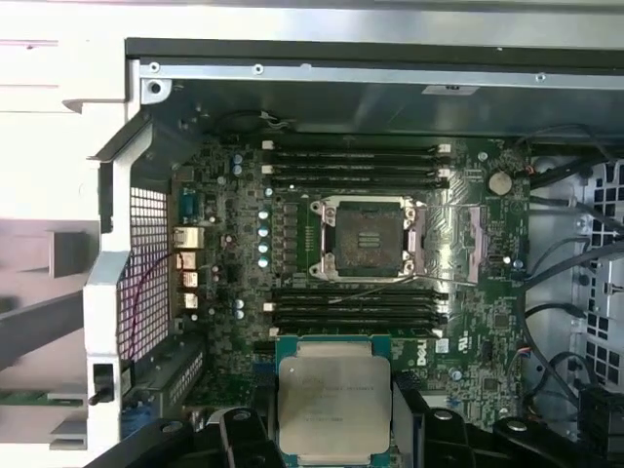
Operator: Guess how far the spot at (596, 116) is from the lens.
Robot: It's roughly 0.263 m from the lens.
Operator: Guess how far the socket near (370, 239) is from the lens.
Robot: It's roughly 0.339 m from the lens.
Operator: Guess how far the cpu near (333, 404) is from the lens.
Robot: It's roughly 0.143 m from the lens.
Operator: Guess how far the spot at (228, 48) is from the lens.
Robot: It's roughly 0.183 m from the lens.
Operator: Guess how far the spot at (4, 335) is from the lens.
Robot: It's roughly 0.231 m from the lens.
Operator: Guess how far the spot at (298, 205) is from the lens.
Robot: It's roughly 0.338 m from the lens.
